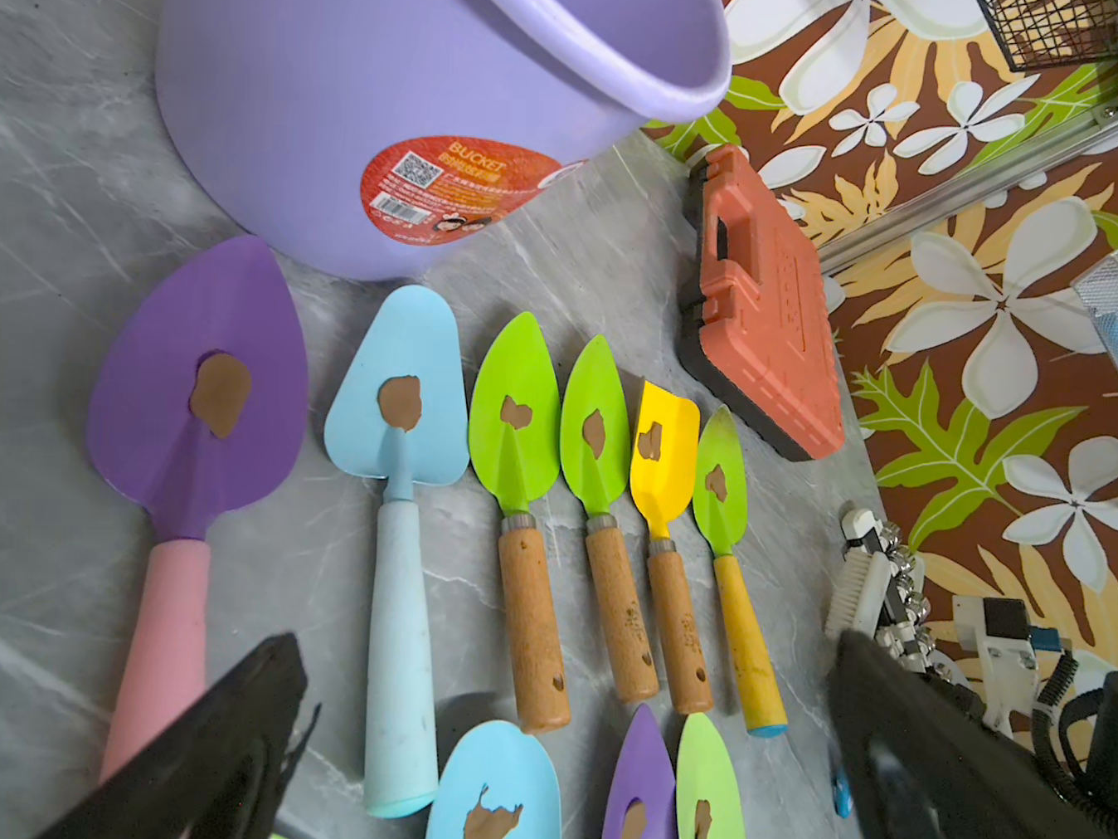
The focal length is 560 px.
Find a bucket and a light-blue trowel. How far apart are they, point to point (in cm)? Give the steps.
Bucket: pixel (425, 29), depth: about 14.8 cm
Light-blue trowel: pixel (396, 416), depth: about 26.8 cm
Offset in the image plane: about 11.7 cm
Depth offset = 26.8 - 14.8 = 12.0 cm
Total distance = sqrt(offset in the image plane^2 + depth offset^2) = sqrt(11.7^2 + 12.0^2) = 16.8 cm
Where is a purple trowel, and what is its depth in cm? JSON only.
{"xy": [640, 810], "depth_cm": 28.0}
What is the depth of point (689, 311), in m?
0.494
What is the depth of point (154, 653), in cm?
16.8
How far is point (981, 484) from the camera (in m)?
0.680
